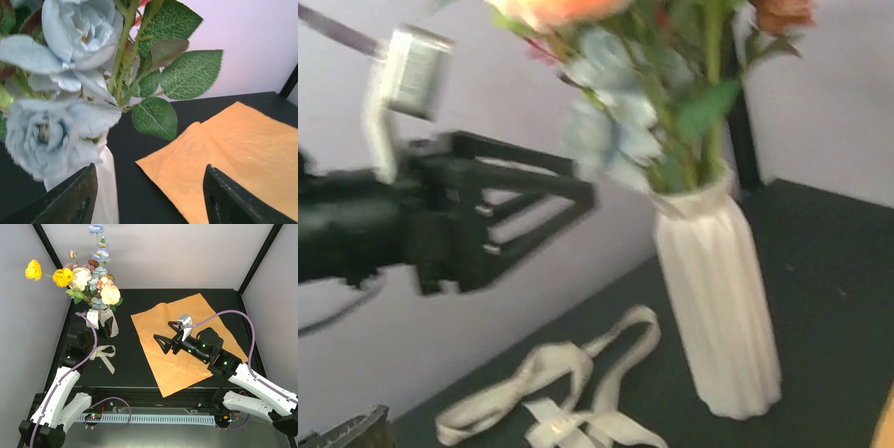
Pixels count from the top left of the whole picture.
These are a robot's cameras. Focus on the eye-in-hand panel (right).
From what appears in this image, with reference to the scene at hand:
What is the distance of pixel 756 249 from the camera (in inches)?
29.84

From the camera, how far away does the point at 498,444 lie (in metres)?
0.602

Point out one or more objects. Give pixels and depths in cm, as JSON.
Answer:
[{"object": "ribbon", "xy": [570, 419], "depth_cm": 55.2}, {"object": "vase", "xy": [719, 301], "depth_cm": 46.6}]

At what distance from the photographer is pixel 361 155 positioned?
26.22 inches

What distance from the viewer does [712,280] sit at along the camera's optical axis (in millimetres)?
455

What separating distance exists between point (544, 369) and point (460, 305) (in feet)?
0.536

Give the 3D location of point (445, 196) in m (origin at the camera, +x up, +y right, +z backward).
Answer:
(0.014, -0.075, -0.300)

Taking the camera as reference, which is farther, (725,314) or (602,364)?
(602,364)

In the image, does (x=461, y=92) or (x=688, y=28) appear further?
(x=461, y=92)

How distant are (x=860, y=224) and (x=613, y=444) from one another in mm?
437

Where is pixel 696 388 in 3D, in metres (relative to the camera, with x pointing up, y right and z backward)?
(-0.162, 0.099, -0.554)

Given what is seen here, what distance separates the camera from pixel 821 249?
0.712 m

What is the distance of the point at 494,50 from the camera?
708 mm

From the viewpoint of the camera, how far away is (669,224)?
0.456m

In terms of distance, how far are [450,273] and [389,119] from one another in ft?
0.269

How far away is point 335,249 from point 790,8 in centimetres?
31.2

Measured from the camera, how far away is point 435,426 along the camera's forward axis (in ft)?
2.158
